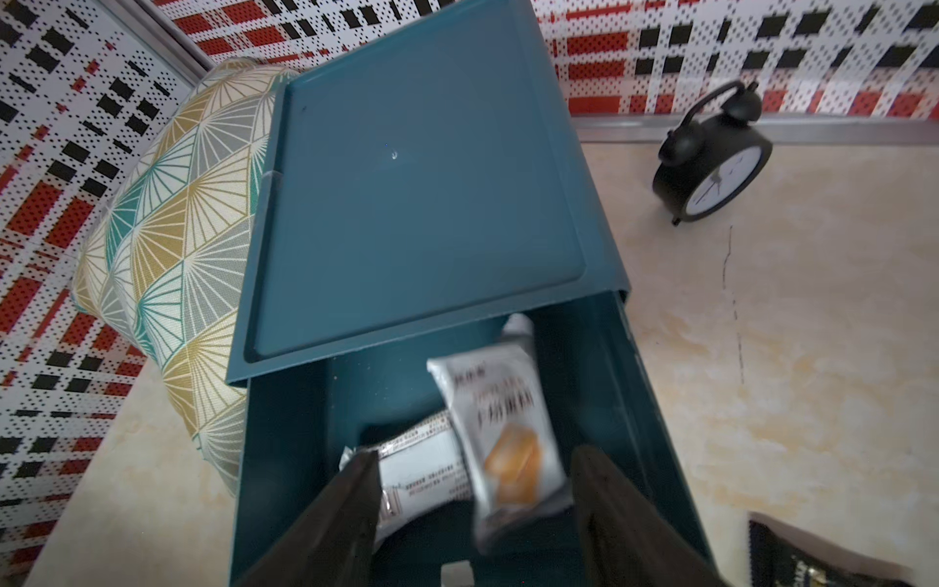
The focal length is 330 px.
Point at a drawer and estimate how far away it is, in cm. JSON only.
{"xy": [321, 406], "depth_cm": 20.8}
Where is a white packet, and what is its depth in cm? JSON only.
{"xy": [487, 380], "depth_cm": 17.5}
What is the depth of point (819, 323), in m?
0.284
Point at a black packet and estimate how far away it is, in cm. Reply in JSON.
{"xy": [793, 559], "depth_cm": 22.7}
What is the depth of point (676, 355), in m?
0.307
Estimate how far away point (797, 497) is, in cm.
24.9
